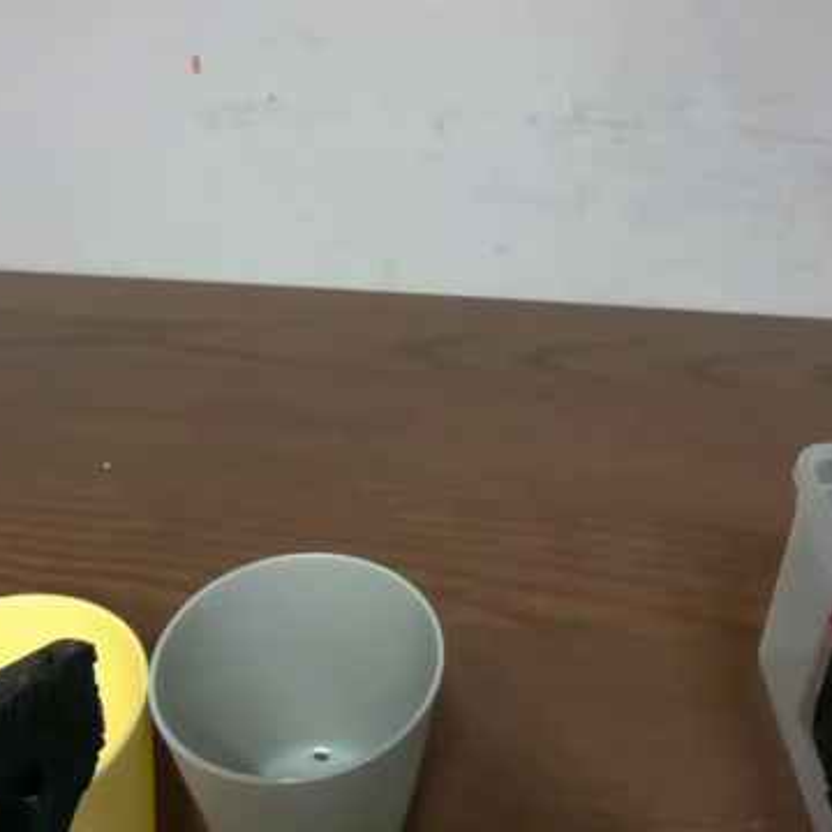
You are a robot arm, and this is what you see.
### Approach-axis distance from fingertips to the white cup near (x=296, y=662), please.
roughly 12.0 cm

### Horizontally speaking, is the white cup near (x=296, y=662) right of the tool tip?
nope

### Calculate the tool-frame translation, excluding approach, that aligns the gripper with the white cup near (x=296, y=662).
left 5.3 cm, down 11.1 cm

